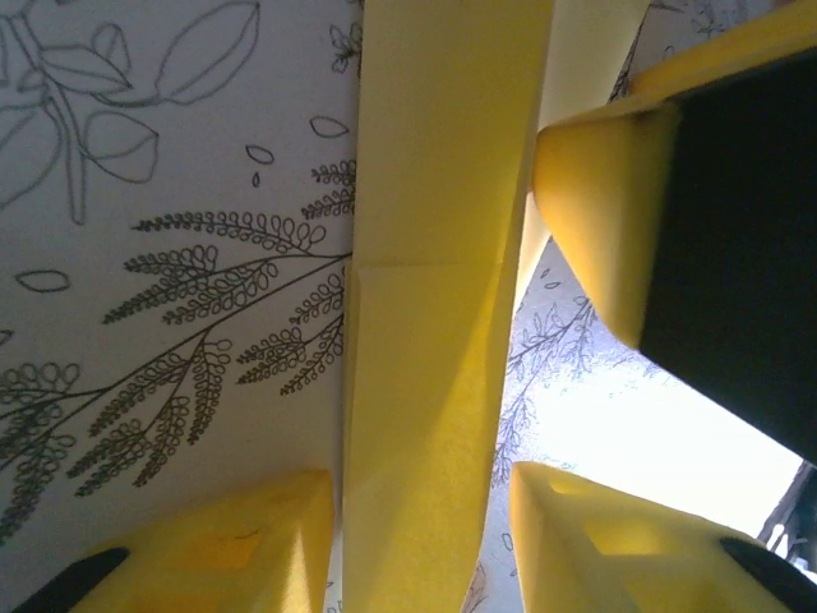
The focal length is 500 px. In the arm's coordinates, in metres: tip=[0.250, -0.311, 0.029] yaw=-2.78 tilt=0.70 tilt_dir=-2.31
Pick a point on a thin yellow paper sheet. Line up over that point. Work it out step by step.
Thin yellow paper sheet: pixel (452, 67)
Spot straight below the gripper: (394, 470)
Offset right in the image: about 0.010 m
Offset up in the image: about 0.077 m
Image right, in the arm's axes = (cos(yaw), sin(yaw)) = (cos(-2.78), sin(-2.78)) = (-0.935, -0.354)
Image up, in the arm's axes = (-sin(yaw), cos(yaw)) = (0.354, -0.935)
Move = offset right * image right + offset up * image up = 0.010 * (-0.935, -0.354) + 0.077 * (0.354, -0.935) = (0.018, -0.076) m
Goal = tip + move = (0.250, -0.311) + (0.018, -0.076) = (0.268, -0.387) m
Distance to move = sqrt(0.018^2 + (-0.076)^2) = 0.078 m
Lined up to begin with (within 0.02 m)? 0.078 >= 0.02, so no
